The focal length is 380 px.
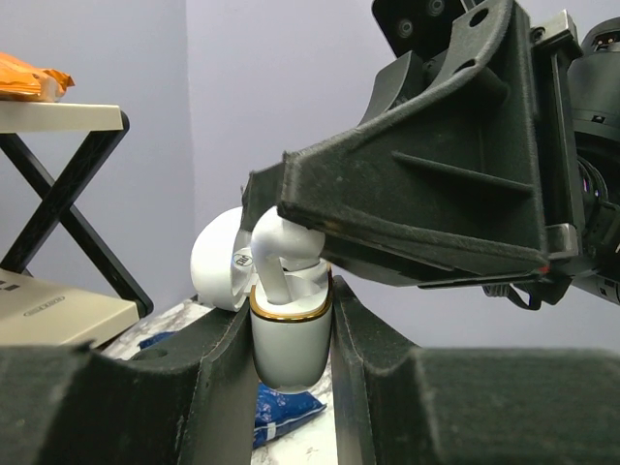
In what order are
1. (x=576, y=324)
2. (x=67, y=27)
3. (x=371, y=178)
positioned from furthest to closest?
(x=576, y=324)
(x=67, y=27)
(x=371, y=178)

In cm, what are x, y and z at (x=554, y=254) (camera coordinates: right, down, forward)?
(7.5, 0.5, 11.7)

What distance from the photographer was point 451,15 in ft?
0.580

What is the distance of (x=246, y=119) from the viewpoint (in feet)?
2.524

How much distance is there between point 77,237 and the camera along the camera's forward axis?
0.435 metres

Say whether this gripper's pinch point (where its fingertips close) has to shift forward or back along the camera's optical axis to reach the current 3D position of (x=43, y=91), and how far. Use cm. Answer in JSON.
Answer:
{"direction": "forward", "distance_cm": 16.4}

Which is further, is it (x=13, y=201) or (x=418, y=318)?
(x=418, y=318)

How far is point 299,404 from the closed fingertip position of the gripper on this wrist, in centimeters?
47.2

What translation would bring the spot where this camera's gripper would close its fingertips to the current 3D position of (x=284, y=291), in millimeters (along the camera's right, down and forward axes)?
(-1, -5, -53)

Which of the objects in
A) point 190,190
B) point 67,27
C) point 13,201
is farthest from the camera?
point 190,190

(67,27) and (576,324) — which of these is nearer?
(67,27)

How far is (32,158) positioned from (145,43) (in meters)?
0.373

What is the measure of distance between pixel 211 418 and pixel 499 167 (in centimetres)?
10.9

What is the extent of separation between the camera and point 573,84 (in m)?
0.187

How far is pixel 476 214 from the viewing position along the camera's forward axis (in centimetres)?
11.3

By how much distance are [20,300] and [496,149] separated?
486 millimetres

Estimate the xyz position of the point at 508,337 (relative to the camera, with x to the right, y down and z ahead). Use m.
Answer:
(0.343, 0.176, 0.661)

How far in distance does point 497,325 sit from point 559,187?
61.8 centimetres

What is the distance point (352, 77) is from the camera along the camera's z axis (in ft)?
2.168

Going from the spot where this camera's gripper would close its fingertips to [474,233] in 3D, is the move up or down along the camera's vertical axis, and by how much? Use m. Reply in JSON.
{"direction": "up", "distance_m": 0.020}

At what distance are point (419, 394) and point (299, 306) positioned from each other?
6.3 centimetres

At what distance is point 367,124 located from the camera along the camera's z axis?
0.090 meters

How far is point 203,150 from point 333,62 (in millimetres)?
344

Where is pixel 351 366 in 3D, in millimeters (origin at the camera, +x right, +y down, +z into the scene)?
(7, 22, 64)

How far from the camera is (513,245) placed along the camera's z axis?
10.3 centimetres

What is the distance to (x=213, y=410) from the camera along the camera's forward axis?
0.073 meters

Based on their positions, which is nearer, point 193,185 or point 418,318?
point 418,318
